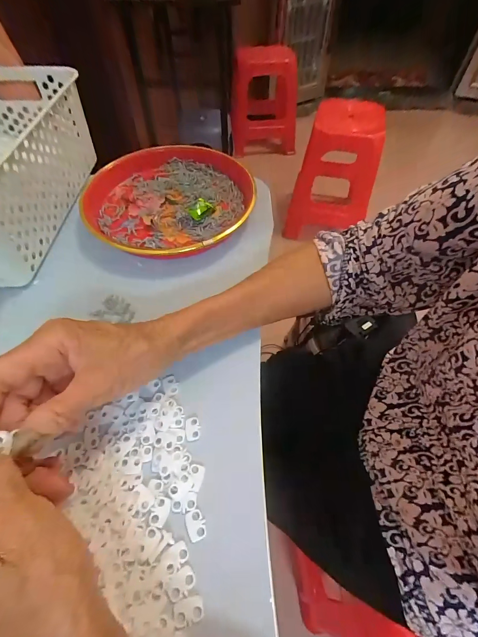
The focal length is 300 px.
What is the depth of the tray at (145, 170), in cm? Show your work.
Edges: (79, 201), (255, 201)
Real size: about 23.3 cm
Size in the image = 255 - 79 = 176 px
Distance = focal length * real size / size in the image = 300 * 23.3 / 176 = 39.7 cm
